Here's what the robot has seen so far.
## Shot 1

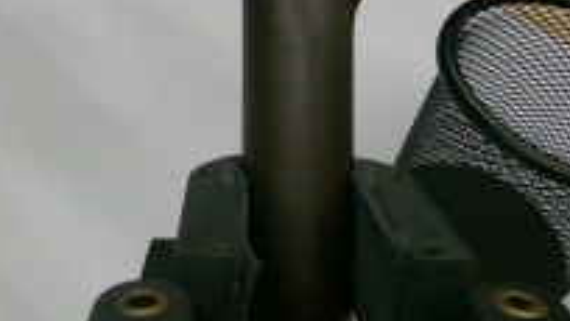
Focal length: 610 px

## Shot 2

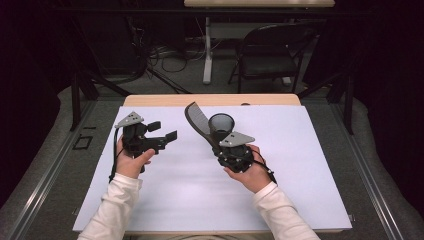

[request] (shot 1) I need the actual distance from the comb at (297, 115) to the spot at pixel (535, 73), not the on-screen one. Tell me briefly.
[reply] Close to 17.7 cm.
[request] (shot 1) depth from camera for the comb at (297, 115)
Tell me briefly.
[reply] 8.1 cm or so.
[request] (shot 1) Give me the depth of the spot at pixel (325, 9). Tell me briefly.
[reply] Its depth is about 8.2 cm.
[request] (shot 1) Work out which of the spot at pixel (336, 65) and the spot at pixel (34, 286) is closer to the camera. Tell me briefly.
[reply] Should be the spot at pixel (336, 65).
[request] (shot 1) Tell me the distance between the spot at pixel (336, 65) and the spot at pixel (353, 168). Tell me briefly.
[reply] About 1.5 cm.
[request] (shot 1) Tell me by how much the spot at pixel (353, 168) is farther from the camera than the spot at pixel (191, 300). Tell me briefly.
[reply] 2.1 cm behind.
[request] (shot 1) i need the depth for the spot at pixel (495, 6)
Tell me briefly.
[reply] The depth is 20.9 cm.
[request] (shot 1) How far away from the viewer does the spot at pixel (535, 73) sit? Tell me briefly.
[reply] Approximately 23.1 cm.
